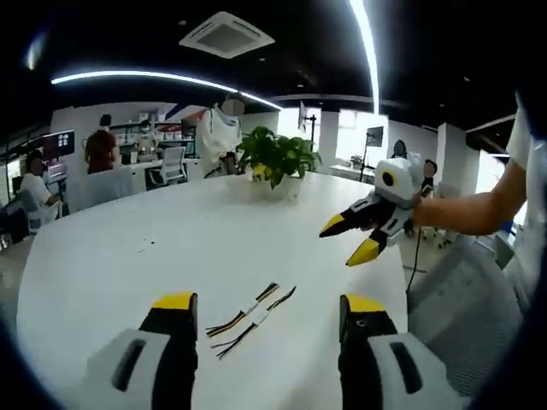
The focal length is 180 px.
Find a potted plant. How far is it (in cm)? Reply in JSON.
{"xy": [279, 160], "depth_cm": 72.8}
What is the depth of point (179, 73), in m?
2.97
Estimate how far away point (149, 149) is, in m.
3.25
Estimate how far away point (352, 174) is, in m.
3.18
